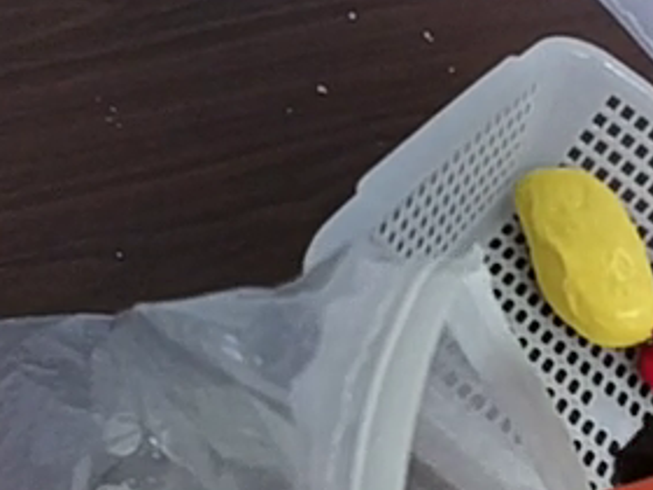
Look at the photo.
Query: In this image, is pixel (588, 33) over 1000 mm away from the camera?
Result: No.
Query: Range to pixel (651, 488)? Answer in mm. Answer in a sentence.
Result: Pixel (651, 488) lies at roughly 112 mm from the camera.
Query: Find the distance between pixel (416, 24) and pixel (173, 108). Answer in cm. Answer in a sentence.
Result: The estimated distance from pixel (173, 108) to pixel (416, 24) is 21.0 cm.
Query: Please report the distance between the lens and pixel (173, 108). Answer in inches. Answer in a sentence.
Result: In camera coordinates, pixel (173, 108) has a depth of 18.1 in.
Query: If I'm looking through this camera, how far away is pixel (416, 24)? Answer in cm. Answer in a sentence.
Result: The range from the camera to pixel (416, 24) is 57.0 cm.
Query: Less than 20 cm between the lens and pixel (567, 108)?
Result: No.
